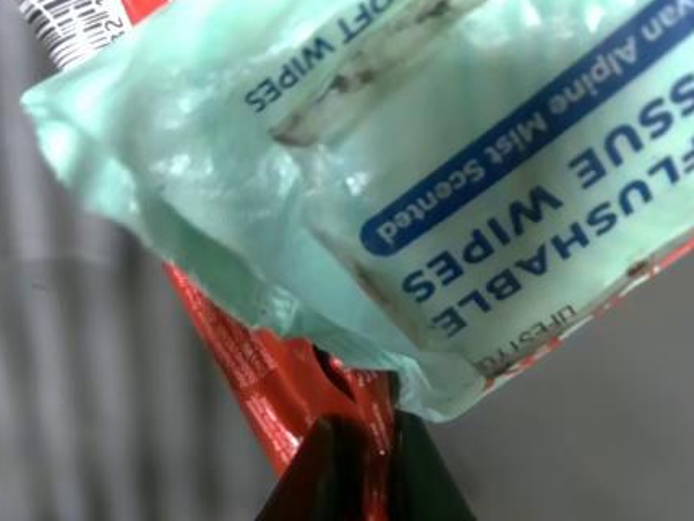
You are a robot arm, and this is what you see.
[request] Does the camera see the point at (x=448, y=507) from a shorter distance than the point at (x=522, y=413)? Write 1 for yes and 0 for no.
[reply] 1
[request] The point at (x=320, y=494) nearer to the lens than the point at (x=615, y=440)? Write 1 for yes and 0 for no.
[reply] 1
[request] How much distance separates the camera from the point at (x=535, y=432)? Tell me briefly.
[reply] I'd estimate 11.3 centimeters.
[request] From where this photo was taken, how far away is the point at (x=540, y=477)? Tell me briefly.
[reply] I'd say 11.6 centimeters.
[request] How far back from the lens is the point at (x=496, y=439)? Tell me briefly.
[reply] 11.4 centimeters.
